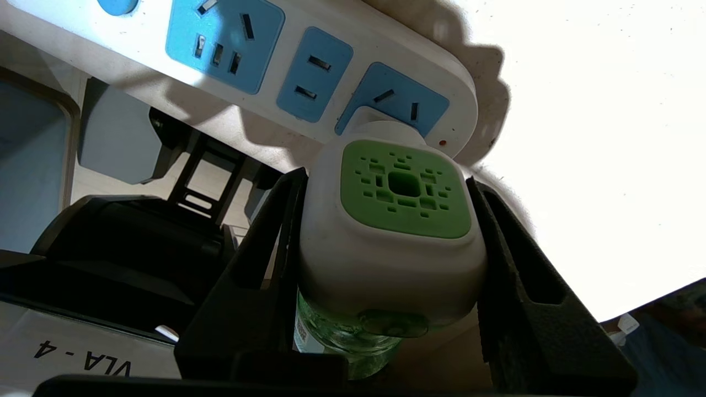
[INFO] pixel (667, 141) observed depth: 0.17 m
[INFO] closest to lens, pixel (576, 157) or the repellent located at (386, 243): the repellent located at (386, 243)
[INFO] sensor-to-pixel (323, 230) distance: 0.08 m
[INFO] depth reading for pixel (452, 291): 0.08 m
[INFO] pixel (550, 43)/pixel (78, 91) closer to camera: pixel (550, 43)
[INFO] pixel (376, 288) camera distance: 0.08 m
